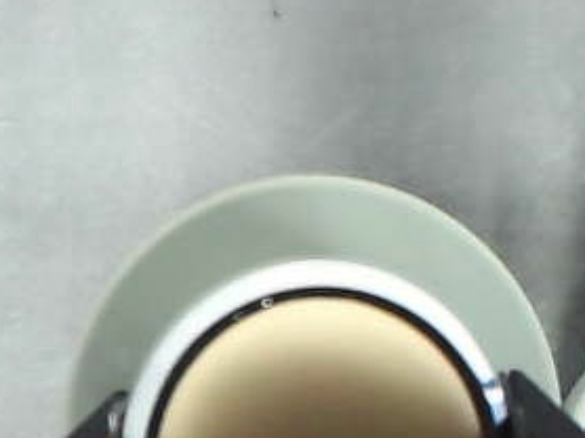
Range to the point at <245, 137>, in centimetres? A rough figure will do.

39

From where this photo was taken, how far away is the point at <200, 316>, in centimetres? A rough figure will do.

11

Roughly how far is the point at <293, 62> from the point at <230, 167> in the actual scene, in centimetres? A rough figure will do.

5

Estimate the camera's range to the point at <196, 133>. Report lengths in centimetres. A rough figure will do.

39

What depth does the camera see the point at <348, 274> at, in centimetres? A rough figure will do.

11

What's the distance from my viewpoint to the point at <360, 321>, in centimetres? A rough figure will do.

11

